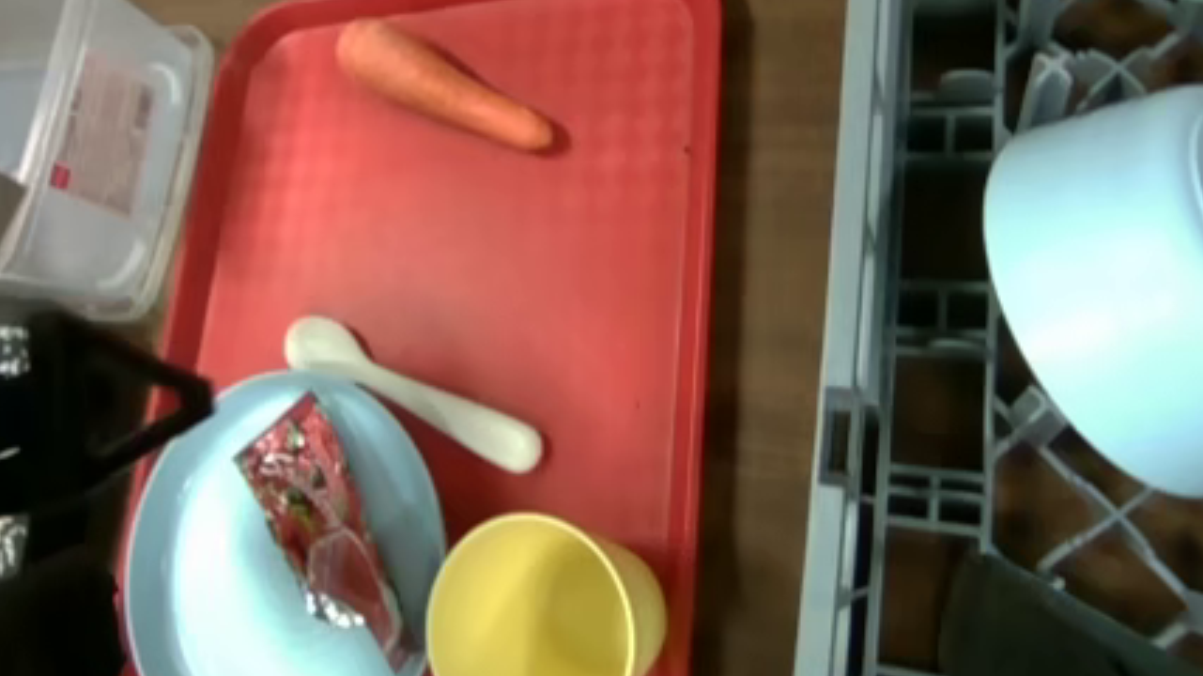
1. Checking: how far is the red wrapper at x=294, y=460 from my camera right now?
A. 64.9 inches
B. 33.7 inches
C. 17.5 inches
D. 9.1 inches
C. 17.5 inches
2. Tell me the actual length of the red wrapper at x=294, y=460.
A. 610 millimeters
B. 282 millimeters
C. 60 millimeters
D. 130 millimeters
D. 130 millimeters
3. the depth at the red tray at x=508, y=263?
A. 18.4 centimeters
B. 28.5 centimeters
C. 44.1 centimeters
C. 44.1 centimeters
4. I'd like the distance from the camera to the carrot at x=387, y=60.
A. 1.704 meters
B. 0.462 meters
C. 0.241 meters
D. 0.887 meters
B. 0.462 meters
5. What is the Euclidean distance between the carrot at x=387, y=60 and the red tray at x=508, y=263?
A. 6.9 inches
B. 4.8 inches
B. 4.8 inches
